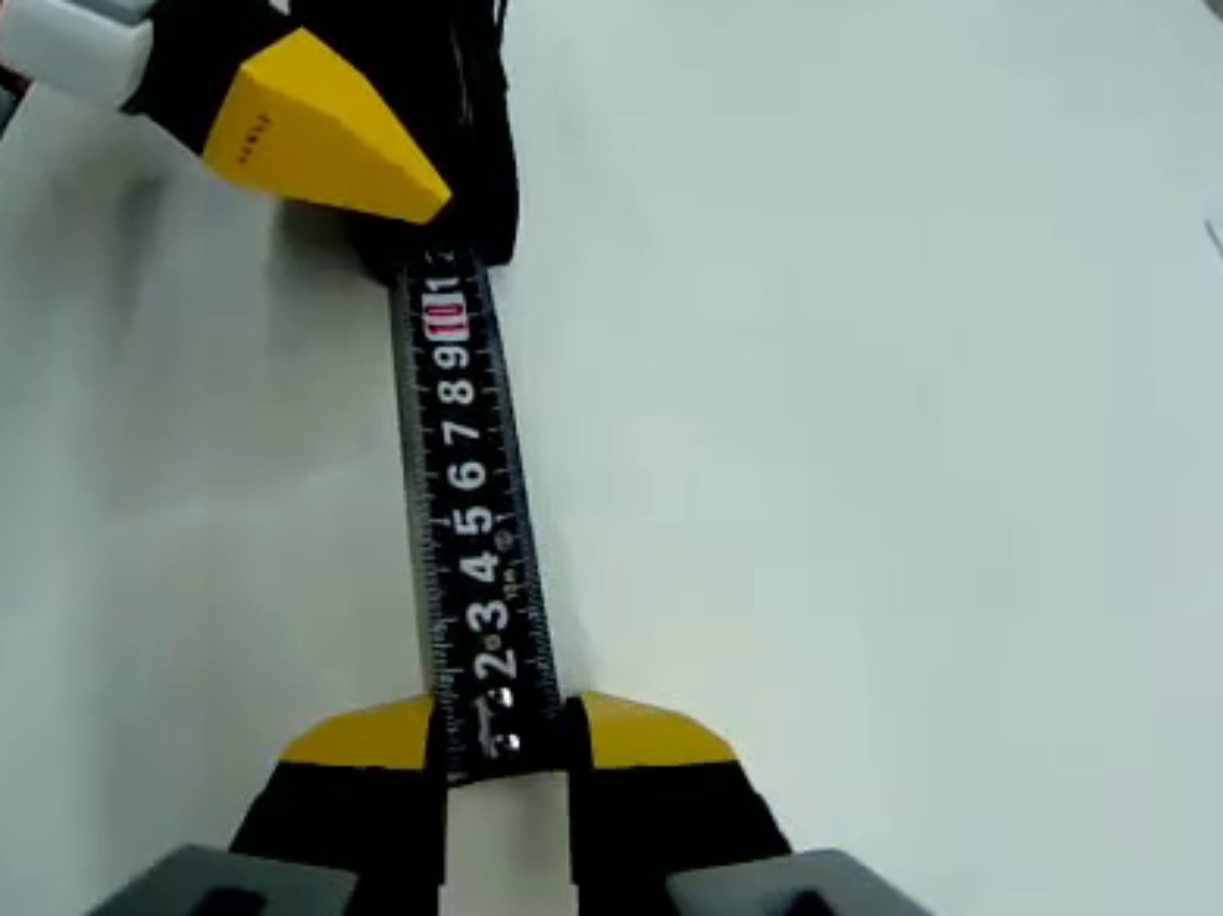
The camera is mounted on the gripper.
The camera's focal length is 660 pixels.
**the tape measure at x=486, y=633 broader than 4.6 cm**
no

